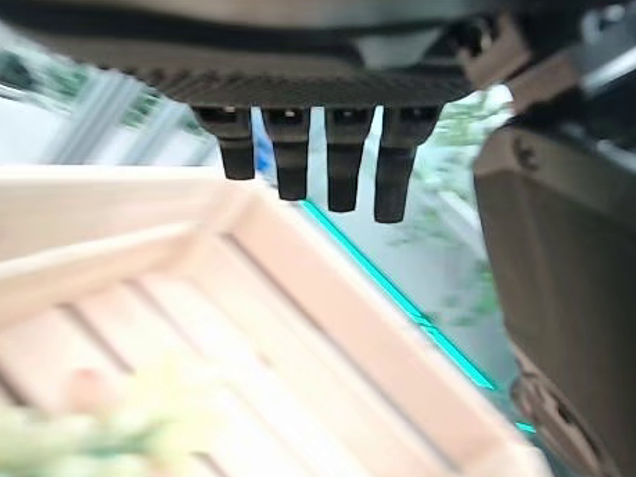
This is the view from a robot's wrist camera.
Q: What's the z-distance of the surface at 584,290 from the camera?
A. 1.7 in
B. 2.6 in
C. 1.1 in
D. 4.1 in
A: B.
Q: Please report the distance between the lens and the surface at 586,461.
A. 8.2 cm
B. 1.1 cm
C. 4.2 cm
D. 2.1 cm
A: A.
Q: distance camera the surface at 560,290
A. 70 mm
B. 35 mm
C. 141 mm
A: A.
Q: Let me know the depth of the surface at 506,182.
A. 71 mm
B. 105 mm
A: A.
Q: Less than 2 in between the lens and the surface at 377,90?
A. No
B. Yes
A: A.
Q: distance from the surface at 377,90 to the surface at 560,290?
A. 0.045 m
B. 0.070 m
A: A.
